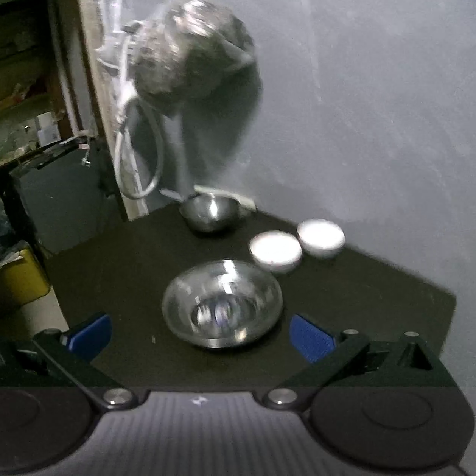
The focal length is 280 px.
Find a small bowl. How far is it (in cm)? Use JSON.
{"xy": [276, 251], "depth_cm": 46.1}
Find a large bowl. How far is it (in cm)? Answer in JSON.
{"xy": [221, 304], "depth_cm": 40.0}
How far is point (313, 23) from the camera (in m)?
0.32
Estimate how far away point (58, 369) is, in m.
0.07
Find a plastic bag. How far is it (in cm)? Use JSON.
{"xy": [193, 42], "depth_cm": 40.1}
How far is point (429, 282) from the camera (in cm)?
35.5
